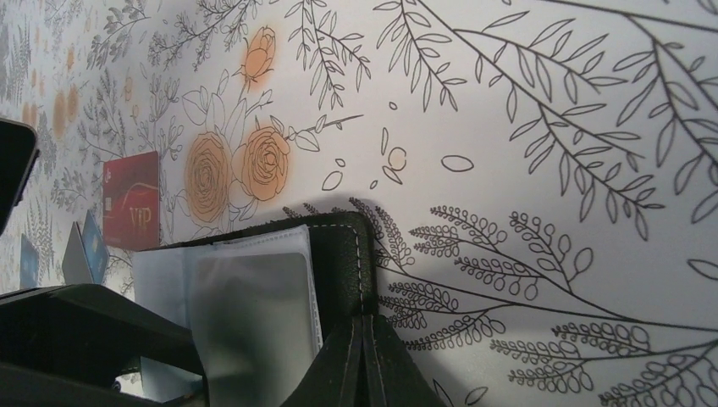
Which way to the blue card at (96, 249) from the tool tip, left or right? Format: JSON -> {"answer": "left"}
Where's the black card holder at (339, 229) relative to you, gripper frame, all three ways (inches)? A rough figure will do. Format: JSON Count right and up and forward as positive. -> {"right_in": 0, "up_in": 1, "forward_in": 1}
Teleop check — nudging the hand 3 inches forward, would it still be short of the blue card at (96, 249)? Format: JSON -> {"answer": true}
